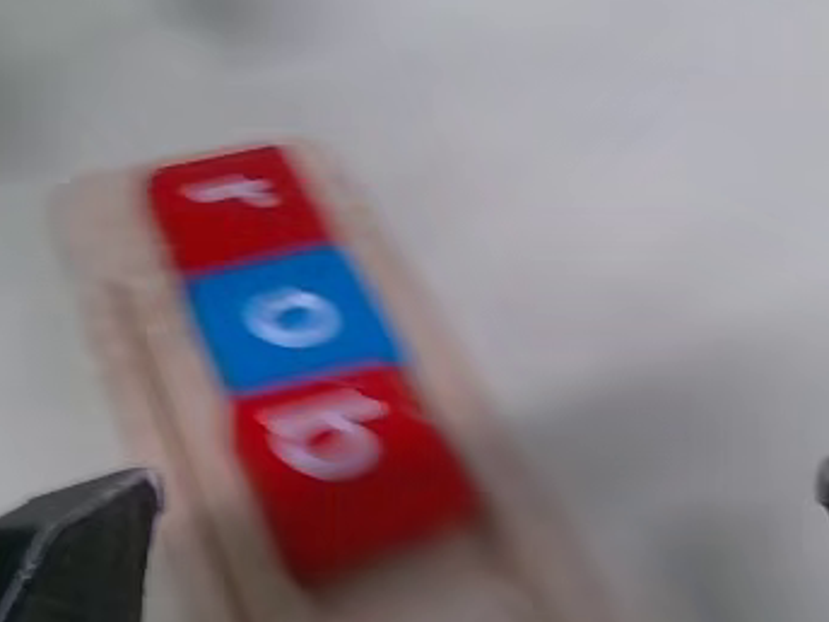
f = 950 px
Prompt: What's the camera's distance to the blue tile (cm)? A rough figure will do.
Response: 17 centimetres.

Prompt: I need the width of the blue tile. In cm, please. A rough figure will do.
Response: 3 centimetres.

